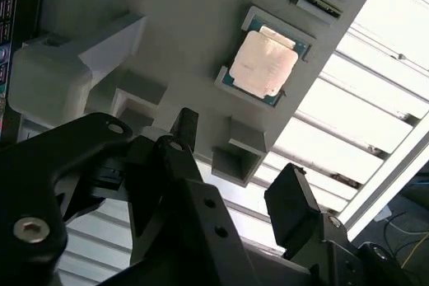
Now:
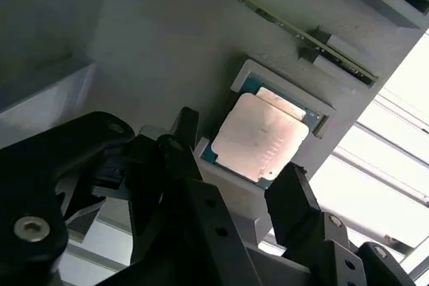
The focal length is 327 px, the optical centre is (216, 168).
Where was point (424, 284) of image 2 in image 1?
[402, 187]
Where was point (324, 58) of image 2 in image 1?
[304, 1]
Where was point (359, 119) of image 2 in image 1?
[338, 49]
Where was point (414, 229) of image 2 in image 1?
[391, 139]
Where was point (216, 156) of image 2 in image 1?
[233, 79]
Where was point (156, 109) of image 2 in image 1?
[188, 48]
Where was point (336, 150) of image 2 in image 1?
[321, 74]
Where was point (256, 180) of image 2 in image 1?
[262, 97]
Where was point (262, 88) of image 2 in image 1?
[263, 26]
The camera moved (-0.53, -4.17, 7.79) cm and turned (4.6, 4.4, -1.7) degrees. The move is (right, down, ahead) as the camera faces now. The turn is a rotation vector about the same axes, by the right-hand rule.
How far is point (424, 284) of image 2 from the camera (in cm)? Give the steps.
Same point in image 1: (402, 187)
Lens distortion: small
Without the rotation = (402, 187) rotated by (-4.6, -4.4, 1.7) degrees = (370, 217)
Disparity in y = 217 - 284 = -67 px
Pixels from centre = 217 - 168 = 49 px
Depth = (focal length * move down - pixels from centre * move ahead) / disparity = (327 * (-4.17) - 49 * 7.79) / (-67) = (-1363.59 - 381.71) / (-67) = -1745.3 / (-67) = 26.0 cm
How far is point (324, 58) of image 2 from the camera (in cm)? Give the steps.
Same point in image 1: (304, 1)
Lens distortion: small
Without the rotation = (304, 1) rotated by (-4.6, -4.4, 1.7) degrees = (279, 38)
Disparity in x = 279 - 324 = -45 px
Pixels from centre = 279 - 216 = 63 px
Depth = (focal length * move right - pixels from centre * move ahead) / disparity = (327 * (-0.53) - 63 * 7.79) / (-45) = (-173.31 - 490.77) / (-45) = -664.08 / (-45) = 14.8 cm
